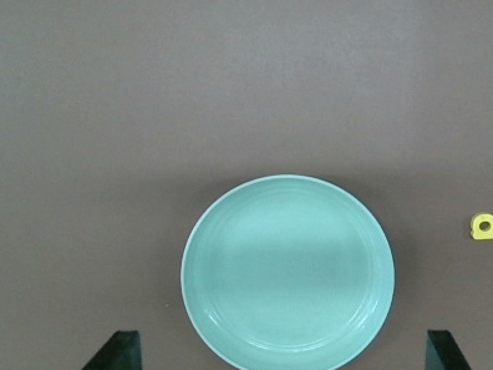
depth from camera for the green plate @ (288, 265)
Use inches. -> 18.3 in
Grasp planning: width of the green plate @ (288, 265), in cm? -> 19.6 cm
